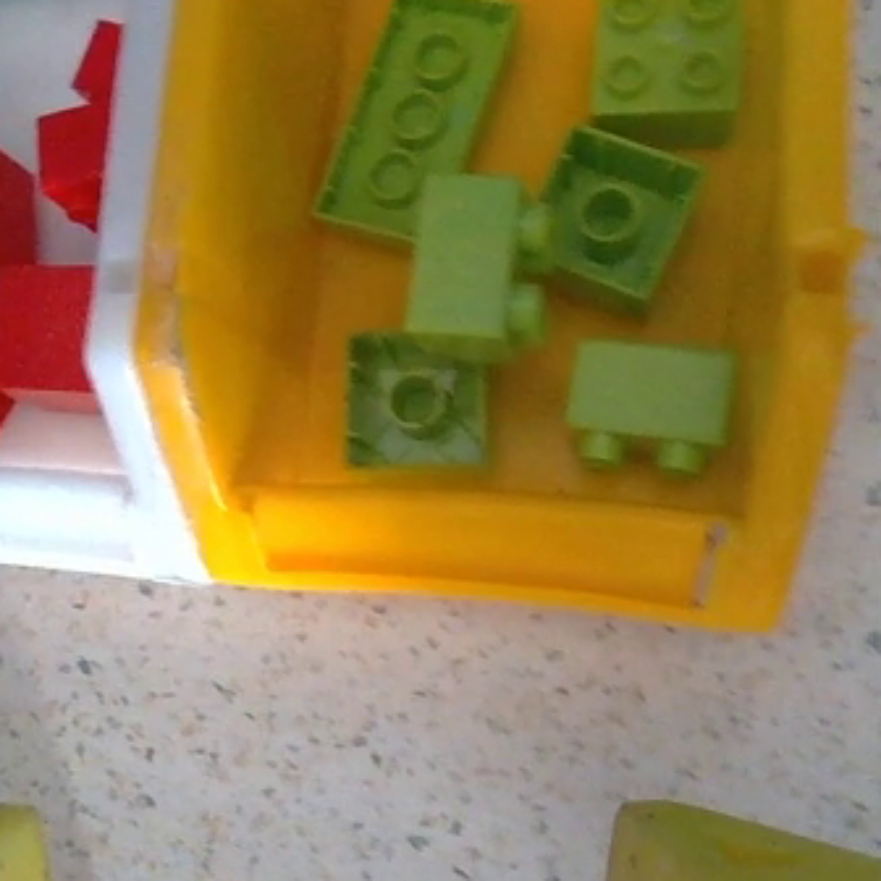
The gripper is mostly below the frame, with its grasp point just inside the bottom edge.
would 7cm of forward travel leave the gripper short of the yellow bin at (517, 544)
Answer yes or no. Yes
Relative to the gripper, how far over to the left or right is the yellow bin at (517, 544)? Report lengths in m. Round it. Taken left-right from the claw, the yellow bin at (517, 544) is located 0.04m to the right.
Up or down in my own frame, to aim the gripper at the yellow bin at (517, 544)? For pointing at the yellow bin at (517, 544), the required vertical shift in the end effector's frame is down.
